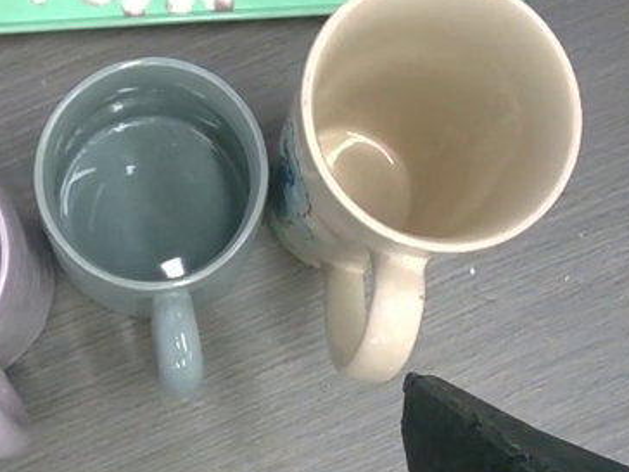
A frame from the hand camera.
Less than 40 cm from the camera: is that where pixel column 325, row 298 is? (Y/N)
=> Y
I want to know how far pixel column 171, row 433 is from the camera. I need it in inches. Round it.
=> Somewhere near 14 in.
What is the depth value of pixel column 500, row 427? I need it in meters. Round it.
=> Roughly 0.11 m from the viewpoint.
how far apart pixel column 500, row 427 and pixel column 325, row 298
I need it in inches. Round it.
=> approx 8 in
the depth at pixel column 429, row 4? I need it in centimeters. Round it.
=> Depth: 27 cm.
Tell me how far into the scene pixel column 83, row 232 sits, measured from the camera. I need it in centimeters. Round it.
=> 35 cm, roughly.
